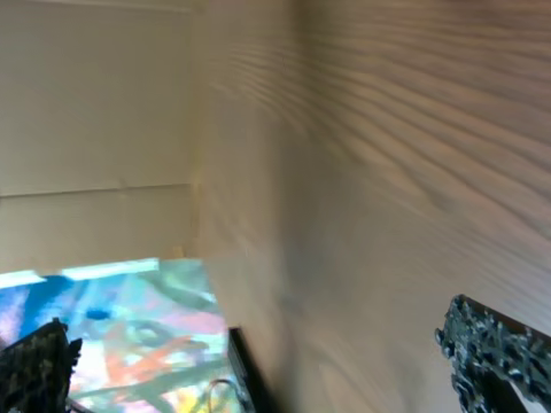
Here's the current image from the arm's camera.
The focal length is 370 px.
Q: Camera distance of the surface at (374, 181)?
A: 285mm
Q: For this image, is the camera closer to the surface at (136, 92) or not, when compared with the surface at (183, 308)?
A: Yes
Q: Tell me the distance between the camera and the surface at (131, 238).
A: 909mm
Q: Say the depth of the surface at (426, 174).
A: 239mm
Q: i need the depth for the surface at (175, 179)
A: 890mm
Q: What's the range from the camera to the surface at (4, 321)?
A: 876mm
